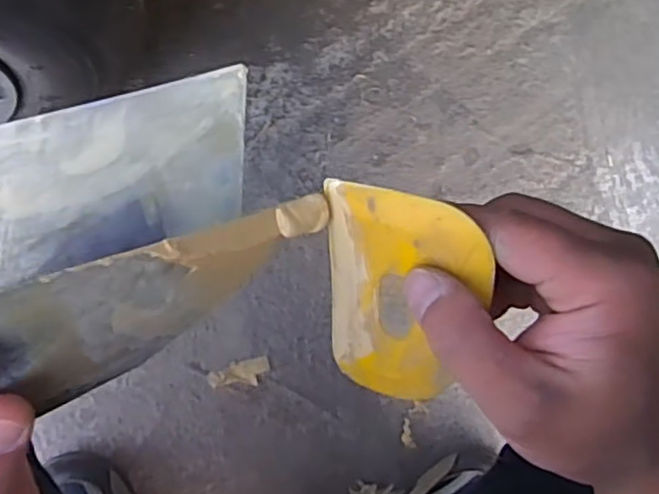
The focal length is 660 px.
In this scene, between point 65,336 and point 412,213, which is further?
point 412,213

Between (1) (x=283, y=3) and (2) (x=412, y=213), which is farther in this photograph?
(1) (x=283, y=3)

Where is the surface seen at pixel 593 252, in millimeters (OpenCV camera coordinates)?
(91, 2, 219)

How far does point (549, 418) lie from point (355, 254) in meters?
0.095

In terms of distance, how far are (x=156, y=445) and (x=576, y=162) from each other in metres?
0.550

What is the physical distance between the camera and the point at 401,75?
708mm

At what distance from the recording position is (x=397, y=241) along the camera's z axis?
0.248 m

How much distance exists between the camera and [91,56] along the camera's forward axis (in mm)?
419

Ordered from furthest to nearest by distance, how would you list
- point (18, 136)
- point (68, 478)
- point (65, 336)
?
point (68, 478)
point (18, 136)
point (65, 336)

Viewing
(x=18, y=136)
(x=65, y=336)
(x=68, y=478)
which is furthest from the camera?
(x=68, y=478)

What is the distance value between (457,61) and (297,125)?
0.188 m

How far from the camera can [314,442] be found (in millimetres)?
736

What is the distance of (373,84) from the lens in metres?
0.708

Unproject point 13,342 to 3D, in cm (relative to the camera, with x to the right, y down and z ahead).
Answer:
(-8.1, 2.4, 18.5)

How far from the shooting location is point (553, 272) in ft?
0.726

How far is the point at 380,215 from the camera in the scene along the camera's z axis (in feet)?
0.808

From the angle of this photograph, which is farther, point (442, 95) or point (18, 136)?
point (442, 95)

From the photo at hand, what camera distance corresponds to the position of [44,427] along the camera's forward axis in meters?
0.734

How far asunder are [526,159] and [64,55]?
0.485 meters

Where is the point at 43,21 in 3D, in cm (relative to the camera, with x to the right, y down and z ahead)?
(-14.5, -11.6, 35.8)

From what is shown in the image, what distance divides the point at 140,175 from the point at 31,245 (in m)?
0.045

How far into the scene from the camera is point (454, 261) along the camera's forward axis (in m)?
0.239

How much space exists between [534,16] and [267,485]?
0.593m
